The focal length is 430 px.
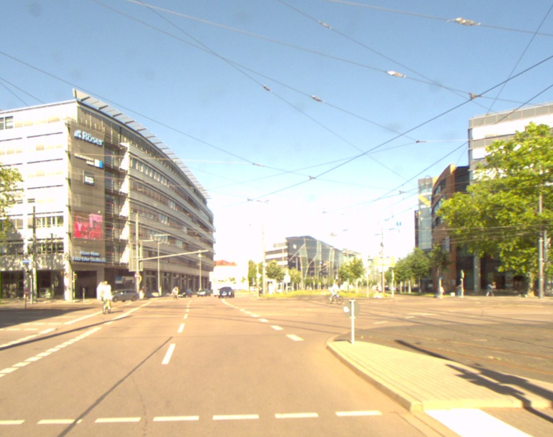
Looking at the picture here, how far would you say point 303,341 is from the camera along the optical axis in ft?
40.0

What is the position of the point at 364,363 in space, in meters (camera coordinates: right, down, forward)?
(1.60, 2.74, 8.08)

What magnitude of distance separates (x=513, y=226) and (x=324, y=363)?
5401 centimetres

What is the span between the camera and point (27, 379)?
7.26m

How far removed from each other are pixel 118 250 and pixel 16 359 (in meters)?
52.2

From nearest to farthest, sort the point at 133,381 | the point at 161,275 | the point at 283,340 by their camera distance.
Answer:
the point at 133,381 → the point at 283,340 → the point at 161,275

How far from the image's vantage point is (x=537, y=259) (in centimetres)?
5396

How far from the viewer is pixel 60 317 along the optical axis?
21430 mm

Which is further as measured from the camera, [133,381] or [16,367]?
[16,367]

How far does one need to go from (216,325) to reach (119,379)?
10.6 meters

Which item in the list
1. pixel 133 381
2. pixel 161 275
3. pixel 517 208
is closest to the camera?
pixel 133 381

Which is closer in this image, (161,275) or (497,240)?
(497,240)

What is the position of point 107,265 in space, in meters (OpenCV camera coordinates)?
(-23.53, 6.39, 56.05)

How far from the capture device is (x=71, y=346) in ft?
37.4

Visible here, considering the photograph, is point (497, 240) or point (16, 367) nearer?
point (16, 367)

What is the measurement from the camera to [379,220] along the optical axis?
34832 millimetres

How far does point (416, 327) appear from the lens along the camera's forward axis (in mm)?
16324

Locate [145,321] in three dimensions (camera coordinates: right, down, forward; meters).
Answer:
(-6.18, 4.74, 18.82)

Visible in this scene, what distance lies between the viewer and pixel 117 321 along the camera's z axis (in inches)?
755

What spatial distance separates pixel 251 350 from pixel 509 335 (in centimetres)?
841

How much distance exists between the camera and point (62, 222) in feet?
167

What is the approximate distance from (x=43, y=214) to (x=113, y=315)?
3531cm

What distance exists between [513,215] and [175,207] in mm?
50999
